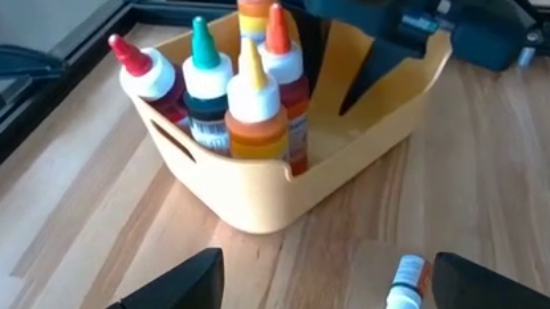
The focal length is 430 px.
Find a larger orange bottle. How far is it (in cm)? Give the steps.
Pixel: (256, 117)
Opposite edges: (228, 100), (279, 98)
Span in the image = √((279 − 228)² + (100 − 98)²) = 51 px
Physical span ≈ 2.6 cm
Distance from the camera = focal length × physical span / span in the image = 430 × 2.6 / 51 = 21.9 cm
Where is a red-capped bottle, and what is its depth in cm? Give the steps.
Pixel: (150, 77)
Opposite edges: (140, 96), (166, 58)
Span in the image = √((166 − 140)² + (96 − 58)²) = 46 px
Physical span ≈ 2.6 cm
Distance from the camera = focal length × physical span / span in the image = 430 × 2.6 / 46 = 24.3 cm
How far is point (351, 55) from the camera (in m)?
0.331
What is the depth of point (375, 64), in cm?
27.1
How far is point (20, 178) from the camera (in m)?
0.322
